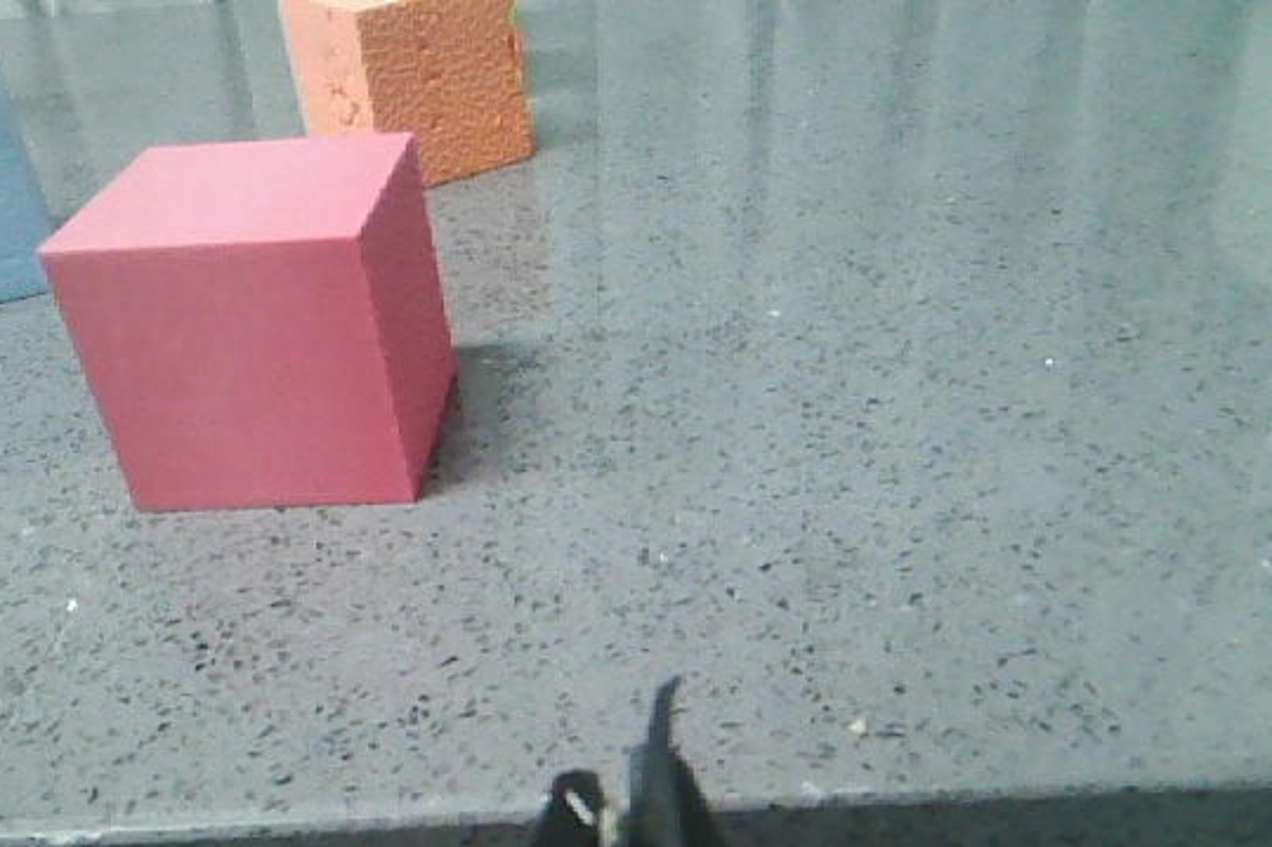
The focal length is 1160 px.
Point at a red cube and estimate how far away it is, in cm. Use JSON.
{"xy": [256, 319], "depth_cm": 22.5}
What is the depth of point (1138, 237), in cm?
32.8
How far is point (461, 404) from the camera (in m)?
0.28
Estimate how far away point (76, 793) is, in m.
0.19
